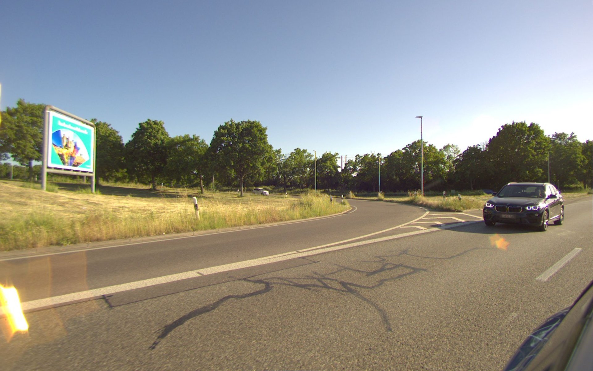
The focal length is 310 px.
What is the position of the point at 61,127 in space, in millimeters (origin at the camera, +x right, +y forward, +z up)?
(-22728, 30116, 5105)

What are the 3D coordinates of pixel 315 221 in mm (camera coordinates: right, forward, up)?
(996, 13318, -1665)

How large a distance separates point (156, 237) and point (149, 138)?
57.8 m

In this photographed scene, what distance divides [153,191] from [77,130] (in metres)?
29.0

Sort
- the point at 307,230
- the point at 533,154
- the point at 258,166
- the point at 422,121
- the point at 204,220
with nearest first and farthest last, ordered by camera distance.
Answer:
the point at 307,230 → the point at 204,220 → the point at 422,121 → the point at 258,166 → the point at 533,154

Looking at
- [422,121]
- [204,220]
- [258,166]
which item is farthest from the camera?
[258,166]

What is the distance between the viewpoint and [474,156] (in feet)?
241

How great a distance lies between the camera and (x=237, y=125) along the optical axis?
56293 mm

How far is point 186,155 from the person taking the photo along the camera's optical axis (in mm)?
61006

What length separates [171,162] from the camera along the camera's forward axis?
189ft

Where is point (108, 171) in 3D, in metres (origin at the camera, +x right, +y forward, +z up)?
(-47.07, 78.31, 2.63)

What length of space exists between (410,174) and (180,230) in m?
77.0

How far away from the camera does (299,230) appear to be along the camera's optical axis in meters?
10.4

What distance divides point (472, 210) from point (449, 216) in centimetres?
480

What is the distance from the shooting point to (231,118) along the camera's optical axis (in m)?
56.8

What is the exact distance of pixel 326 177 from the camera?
79539mm

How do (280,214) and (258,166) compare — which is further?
(258,166)

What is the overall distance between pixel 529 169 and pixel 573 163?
1750 cm

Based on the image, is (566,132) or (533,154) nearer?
(533,154)

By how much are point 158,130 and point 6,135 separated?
23.7m

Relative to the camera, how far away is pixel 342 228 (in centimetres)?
1051

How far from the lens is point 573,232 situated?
31.7 feet

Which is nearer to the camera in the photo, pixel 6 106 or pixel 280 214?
pixel 280 214
